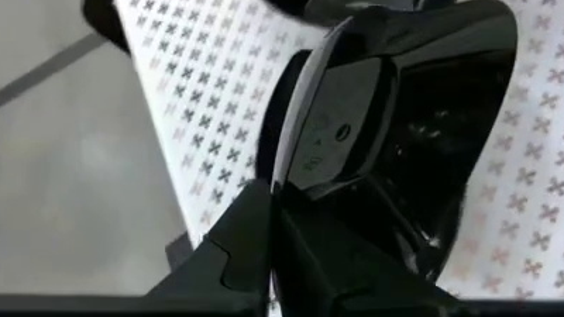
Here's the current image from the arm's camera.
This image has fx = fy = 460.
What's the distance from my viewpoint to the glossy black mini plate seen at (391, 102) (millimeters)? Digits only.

121

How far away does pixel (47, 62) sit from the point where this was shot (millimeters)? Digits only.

1623

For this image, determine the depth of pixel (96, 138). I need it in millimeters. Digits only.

1479

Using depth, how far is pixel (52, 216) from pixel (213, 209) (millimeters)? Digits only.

1448

